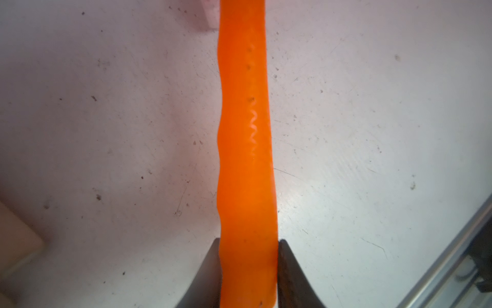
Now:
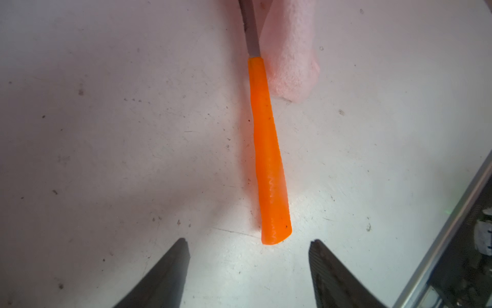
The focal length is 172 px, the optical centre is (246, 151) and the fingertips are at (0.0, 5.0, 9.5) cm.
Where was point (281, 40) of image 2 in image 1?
out of view
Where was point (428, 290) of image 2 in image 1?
[465, 259]
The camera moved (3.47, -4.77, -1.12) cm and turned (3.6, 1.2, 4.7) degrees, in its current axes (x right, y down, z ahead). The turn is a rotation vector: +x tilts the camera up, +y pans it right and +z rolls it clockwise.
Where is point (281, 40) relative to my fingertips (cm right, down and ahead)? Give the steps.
In image 1: out of view, so can't triangulate
Estimated depth ~ 13.3 cm
Right of the camera ~ 2.7 cm
Down from the camera ~ -8.0 cm
From the fingertips = (right, down, depth) - fingertips = (2.7, -8.0, 13.3) - (0.0, 5.0, 9.5) = (2.7, -13.0, 3.8) cm
Between the fingers? no
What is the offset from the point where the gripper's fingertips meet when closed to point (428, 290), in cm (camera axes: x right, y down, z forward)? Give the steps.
In image 1: (465, 259)
Lens distortion: small
Without the rotation = (465, 259) rotated by (-3.6, -1.2, -4.7) degrees = (472, 253)
Parallax in x = 472 - 428 = 44 px
Pixels from centre = 472 - 246 = 226 px
Depth = (focal length * move right - pixels from centre * move ahead) / parallax = (172 * 3.47 - 226 * (-1.12)) / 44 = (596.84 - (-253.12)) / 44 = 849.96 / 44 = 19.3 cm
Right of the camera ~ 20.5 cm
Down from the camera ~ 14.7 cm
From the fingertips = (right, down, depth) - fingertips = (20.5, 14.7, 19.3) - (0.0, 5.0, 9.5) = (20.5, 9.7, 9.8) cm
Between the fingers? no
